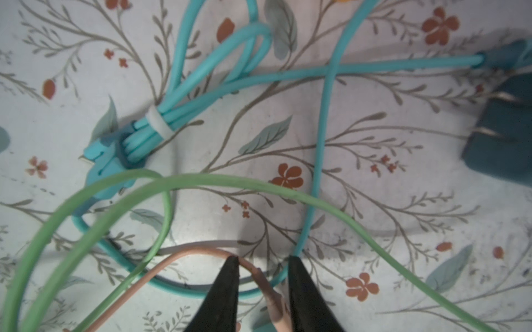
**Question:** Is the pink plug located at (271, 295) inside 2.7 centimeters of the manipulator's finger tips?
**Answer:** yes

